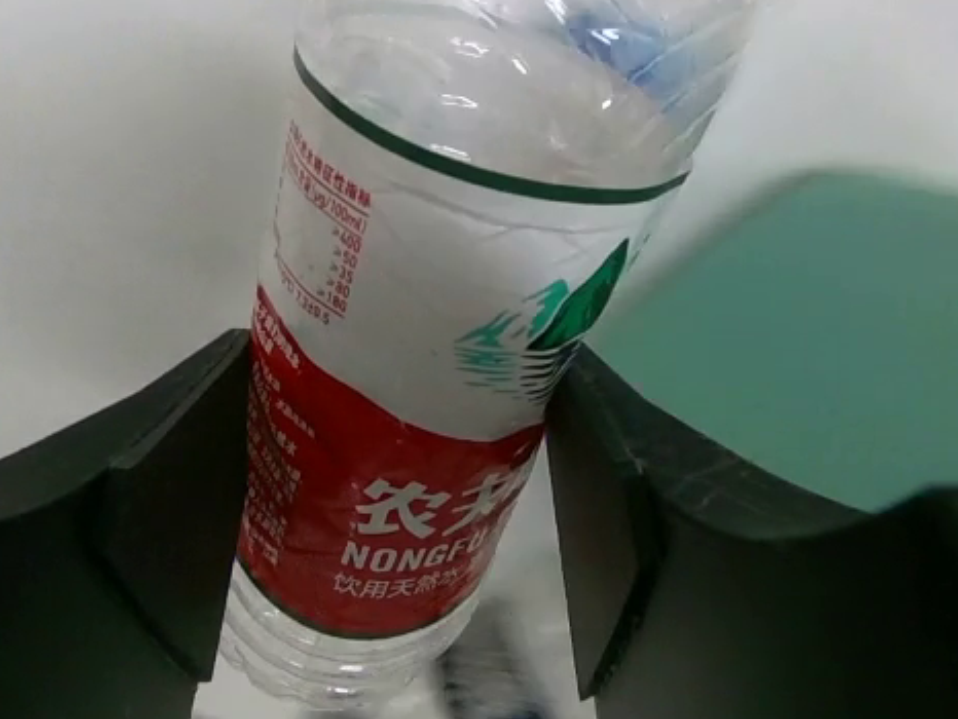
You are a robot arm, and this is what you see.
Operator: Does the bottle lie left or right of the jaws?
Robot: right
